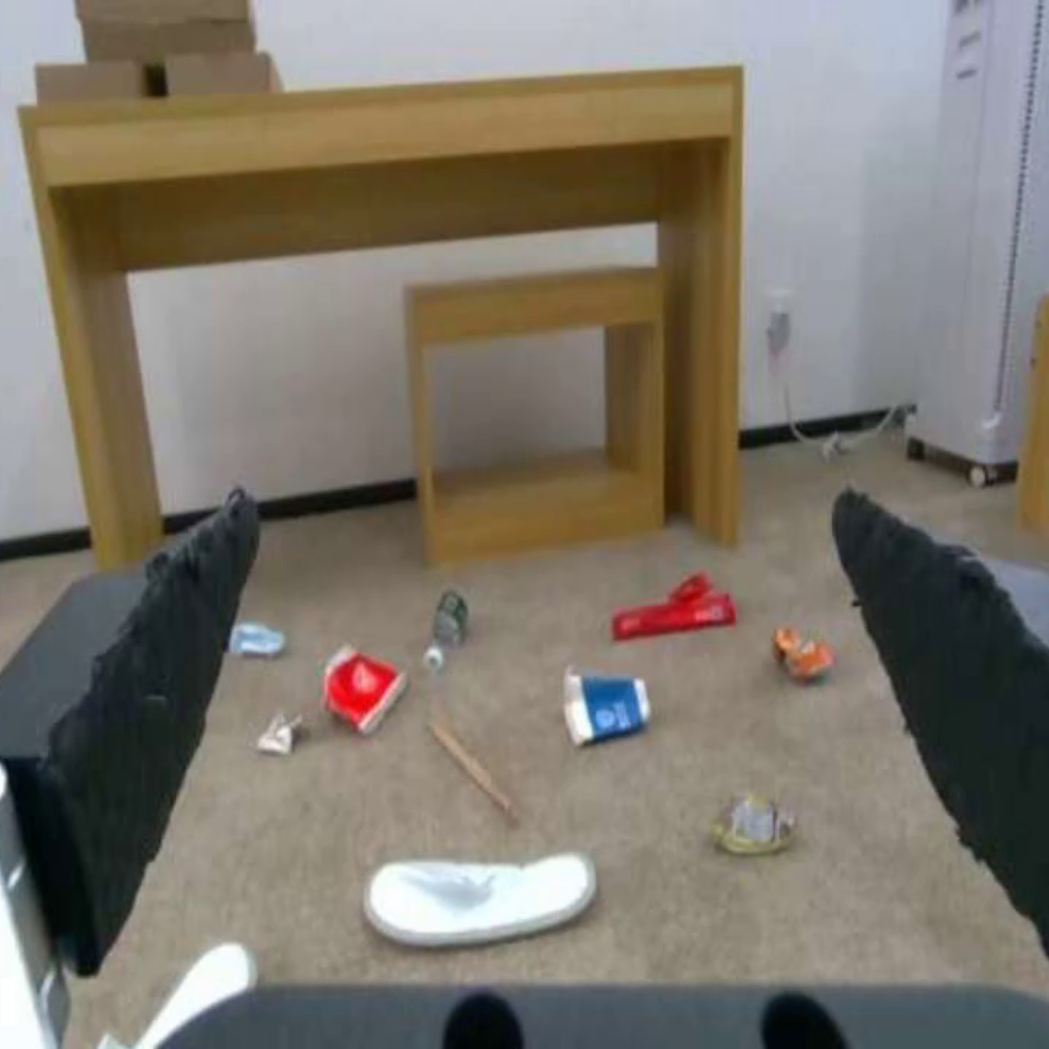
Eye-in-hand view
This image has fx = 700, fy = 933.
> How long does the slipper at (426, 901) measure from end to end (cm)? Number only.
25.2
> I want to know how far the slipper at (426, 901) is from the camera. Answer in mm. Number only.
776
